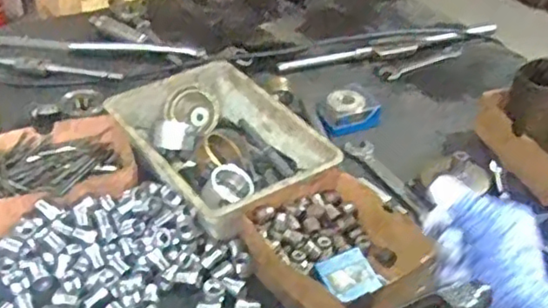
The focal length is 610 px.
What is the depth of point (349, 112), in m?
0.792
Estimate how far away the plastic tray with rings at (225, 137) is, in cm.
71.0
